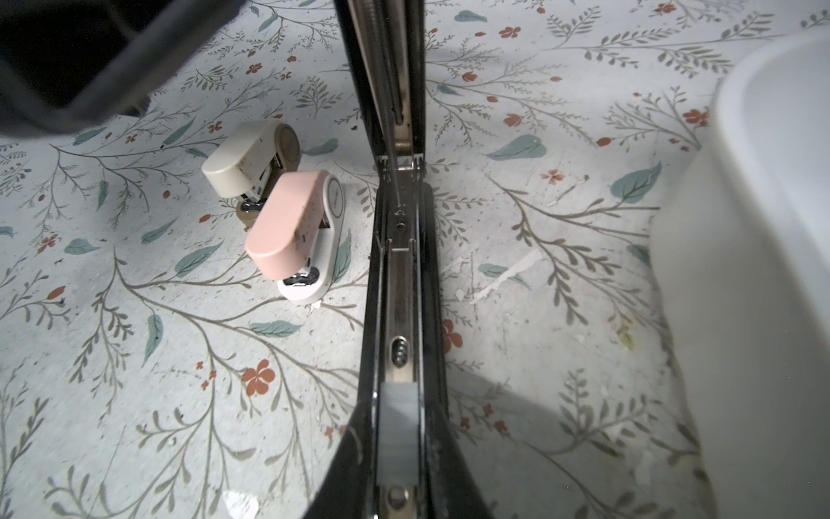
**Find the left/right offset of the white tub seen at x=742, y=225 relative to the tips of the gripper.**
Right by 8.6 centimetres.

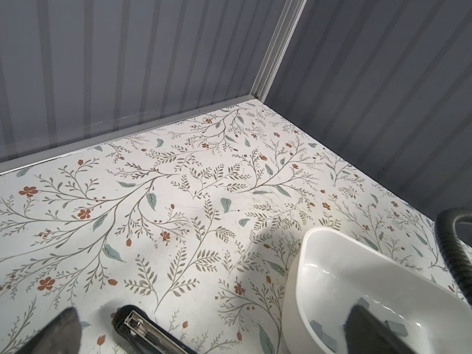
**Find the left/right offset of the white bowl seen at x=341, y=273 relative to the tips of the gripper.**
Right by 18.9 centimetres.

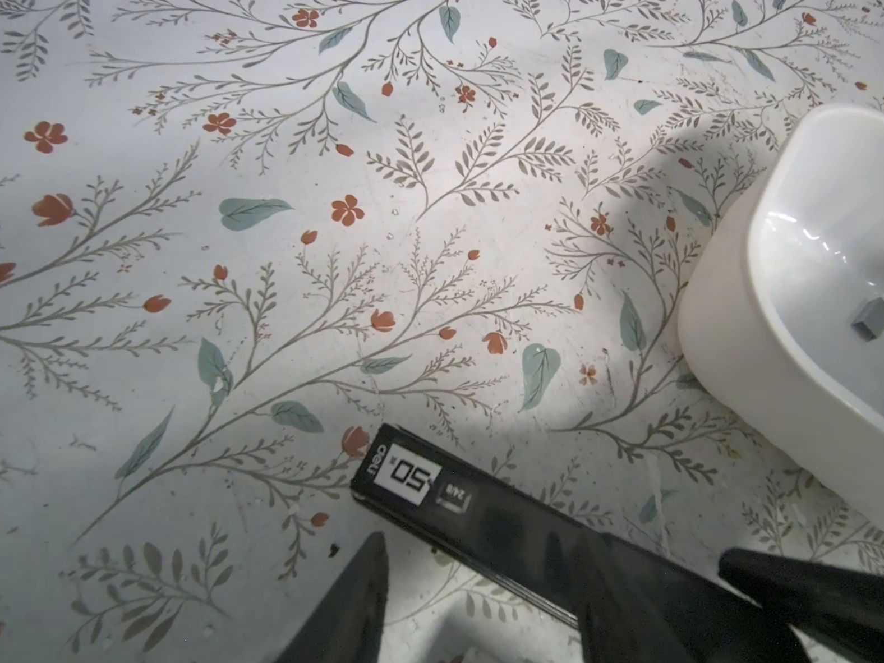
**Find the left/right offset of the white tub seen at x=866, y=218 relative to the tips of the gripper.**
Right by 23.0 centimetres.

